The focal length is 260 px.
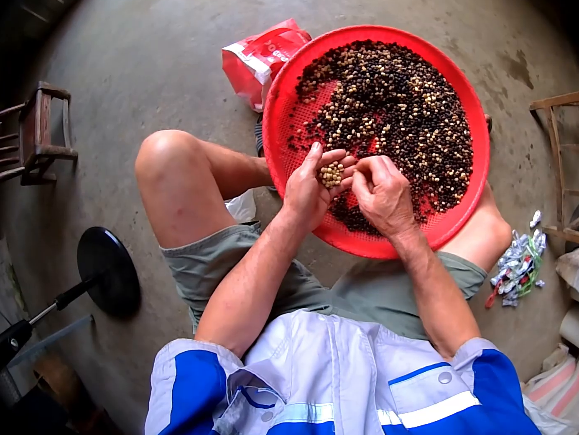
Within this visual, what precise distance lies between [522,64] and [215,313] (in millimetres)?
1327

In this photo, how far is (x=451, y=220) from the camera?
1.451ft

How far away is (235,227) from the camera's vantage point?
15.55 inches

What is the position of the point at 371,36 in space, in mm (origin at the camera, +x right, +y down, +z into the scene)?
(140, -364, 402)

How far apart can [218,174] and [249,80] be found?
382mm

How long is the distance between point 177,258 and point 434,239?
0.444m

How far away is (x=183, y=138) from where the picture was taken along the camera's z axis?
0.319 m

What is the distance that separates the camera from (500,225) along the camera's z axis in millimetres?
371

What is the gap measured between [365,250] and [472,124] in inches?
14.22

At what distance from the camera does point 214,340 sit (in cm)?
30.9

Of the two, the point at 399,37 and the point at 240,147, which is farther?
the point at 240,147

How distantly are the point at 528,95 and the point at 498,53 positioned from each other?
228mm

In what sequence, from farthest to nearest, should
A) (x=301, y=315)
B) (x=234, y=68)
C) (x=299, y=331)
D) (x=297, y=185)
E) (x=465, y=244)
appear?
(x=234, y=68) > (x=465, y=244) > (x=297, y=185) > (x=301, y=315) > (x=299, y=331)

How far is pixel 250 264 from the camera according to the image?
0.350 m

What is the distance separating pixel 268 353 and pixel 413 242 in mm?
260

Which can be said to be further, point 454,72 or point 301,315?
point 454,72

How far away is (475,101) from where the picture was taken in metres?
0.391

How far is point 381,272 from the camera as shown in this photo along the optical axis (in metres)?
0.492

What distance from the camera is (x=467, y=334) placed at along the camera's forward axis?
27.4 centimetres

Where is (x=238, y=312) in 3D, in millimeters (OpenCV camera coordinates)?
(-72, 123, 321)

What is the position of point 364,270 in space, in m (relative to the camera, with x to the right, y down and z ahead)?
(0.152, 0.112, 0.510)

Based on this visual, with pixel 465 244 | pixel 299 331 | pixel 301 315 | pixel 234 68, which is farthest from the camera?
pixel 234 68
